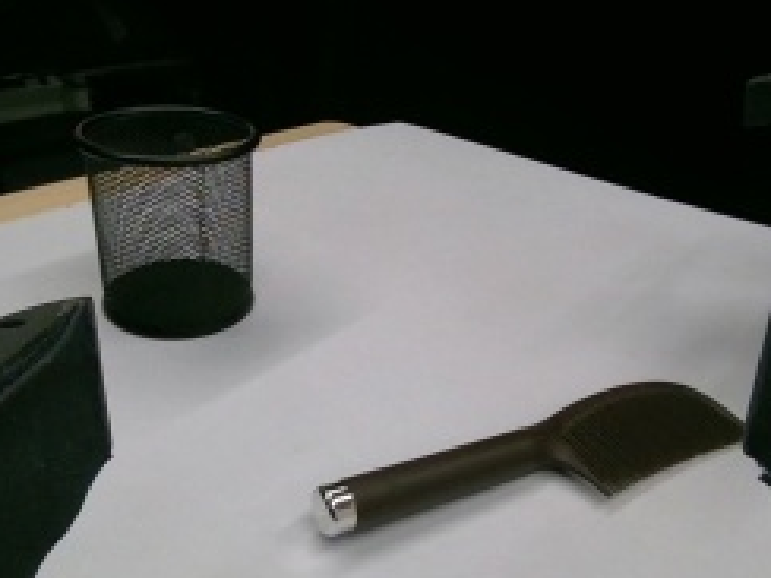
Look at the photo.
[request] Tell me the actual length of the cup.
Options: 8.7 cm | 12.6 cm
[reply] 12.6 cm
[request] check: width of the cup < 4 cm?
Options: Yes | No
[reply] No
